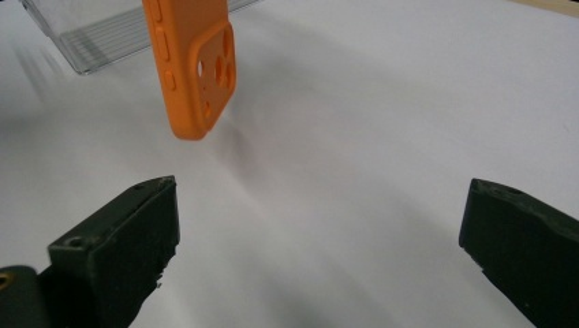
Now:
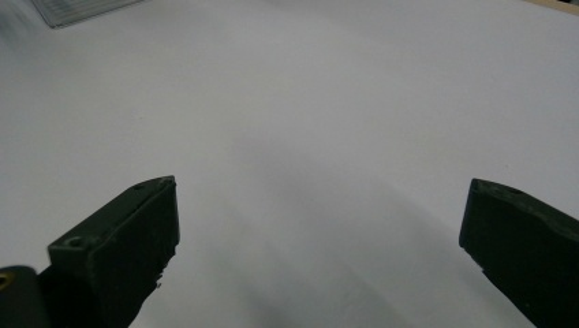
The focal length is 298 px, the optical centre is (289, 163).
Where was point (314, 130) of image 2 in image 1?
[356, 201]
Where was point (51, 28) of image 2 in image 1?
[78, 74]
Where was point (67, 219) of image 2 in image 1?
hidden
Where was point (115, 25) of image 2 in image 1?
[140, 67]
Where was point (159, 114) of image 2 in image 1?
[185, 178]
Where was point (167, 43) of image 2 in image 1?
hidden
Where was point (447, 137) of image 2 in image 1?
hidden
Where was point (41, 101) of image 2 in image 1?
[67, 161]
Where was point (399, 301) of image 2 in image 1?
out of view
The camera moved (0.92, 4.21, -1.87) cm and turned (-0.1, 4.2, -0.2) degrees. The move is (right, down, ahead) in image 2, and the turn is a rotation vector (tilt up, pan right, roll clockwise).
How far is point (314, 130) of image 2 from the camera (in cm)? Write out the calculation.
Match in image 1: (356, 201)
Lens distortion: small
Corrected for the turn = (356, 201) rotated by (0.1, -4.2, 0.2) degrees = (333, 200)
Disparity in y = 200 − 130 = 70 px
Pixels from centre = 200 − 163 = 37 px
Depth = (focal length × move down − pixels from centre × move ahead) / disparity = (298 × 4.21 − 37 × (-1.87)) / 70 = (1254.58 − (-69.19)) / 70 = 1323.77 / 70 = 18.9 cm
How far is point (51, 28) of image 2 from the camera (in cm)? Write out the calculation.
Match in image 1: (78, 74)
Lens distortion: small
Corrected for the turn = (78, 74) rotated by (0.1, -4.2, 0.2) degrees = (44, 67)
Disparity in y = 67 − 28 = 39 px
Pixels from centre = 67 − 163 = -96 px
Depth = (focal length × move down − pixels from centre × move ahead) / disparity = (298 × 4.21 − (-96) × (-1.87)) / 39 = (1254.58 − 179.52) / 39 = 1075.06 / 39 = 27.6 cm
